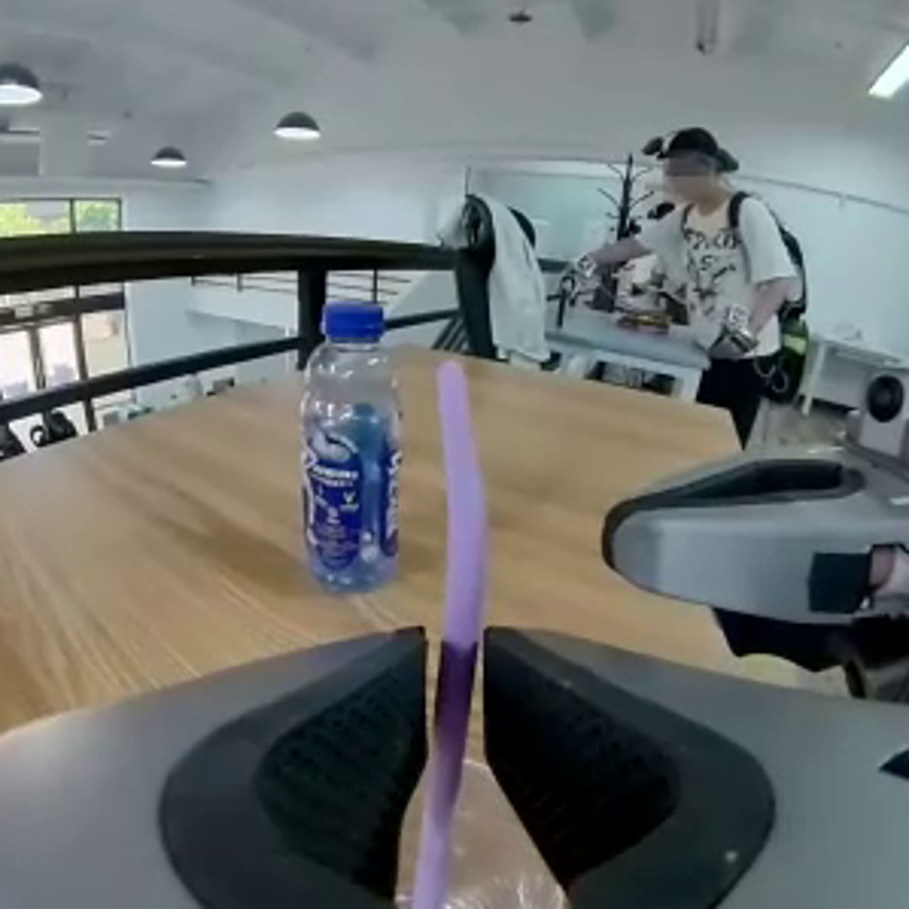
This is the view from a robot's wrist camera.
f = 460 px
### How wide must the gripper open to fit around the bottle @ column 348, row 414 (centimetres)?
6.3 centimetres

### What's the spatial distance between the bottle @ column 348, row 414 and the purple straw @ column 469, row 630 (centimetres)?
20.6 centimetres

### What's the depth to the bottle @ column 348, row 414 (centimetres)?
29.0 centimetres

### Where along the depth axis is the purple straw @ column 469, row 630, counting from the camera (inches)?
4.0 inches

